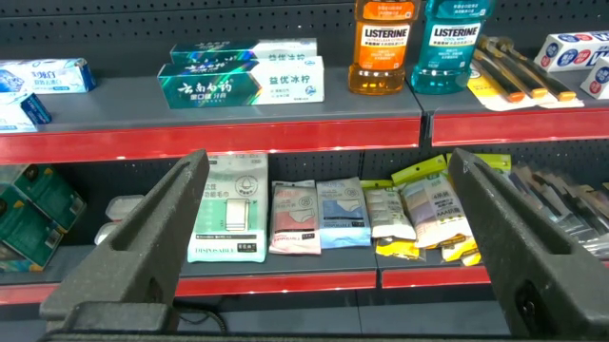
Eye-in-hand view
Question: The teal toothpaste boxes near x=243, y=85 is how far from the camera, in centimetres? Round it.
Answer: 40 centimetres, roughly.

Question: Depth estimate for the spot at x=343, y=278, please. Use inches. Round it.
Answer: It's roughly 27 inches from the lens.

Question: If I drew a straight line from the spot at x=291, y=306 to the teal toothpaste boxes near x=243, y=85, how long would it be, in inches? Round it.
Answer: About 32 inches, straight-line.

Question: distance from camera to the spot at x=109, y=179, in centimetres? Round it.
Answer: The camera is 80 centimetres from the spot at x=109, y=179.

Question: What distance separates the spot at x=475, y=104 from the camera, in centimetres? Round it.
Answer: Approximately 40 centimetres.

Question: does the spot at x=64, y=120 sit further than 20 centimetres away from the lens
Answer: Yep.

